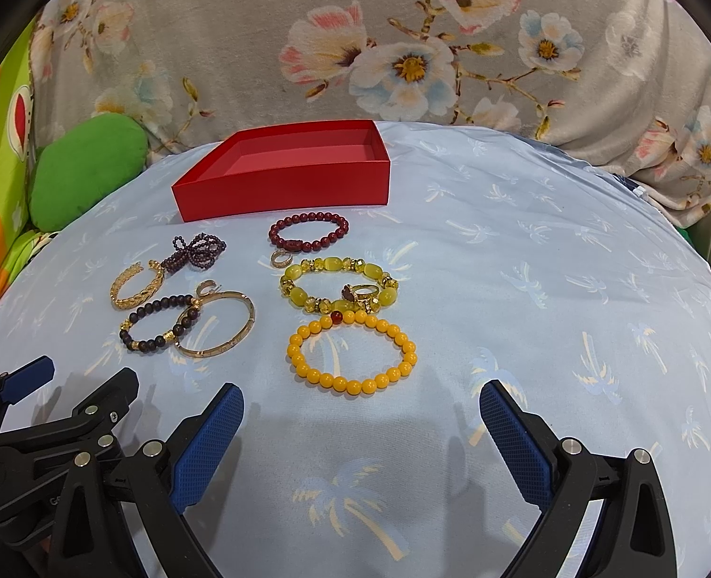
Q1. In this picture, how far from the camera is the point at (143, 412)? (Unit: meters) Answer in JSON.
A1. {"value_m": 0.129}

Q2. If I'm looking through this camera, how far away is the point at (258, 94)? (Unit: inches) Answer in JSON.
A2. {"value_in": 19.9}

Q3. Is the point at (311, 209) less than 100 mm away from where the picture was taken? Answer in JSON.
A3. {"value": false}

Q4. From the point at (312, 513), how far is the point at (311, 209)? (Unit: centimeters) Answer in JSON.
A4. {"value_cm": 26.4}

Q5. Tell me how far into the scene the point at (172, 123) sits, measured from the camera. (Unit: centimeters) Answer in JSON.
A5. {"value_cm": 52.7}

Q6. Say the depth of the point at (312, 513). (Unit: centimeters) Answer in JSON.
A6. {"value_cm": 9.7}

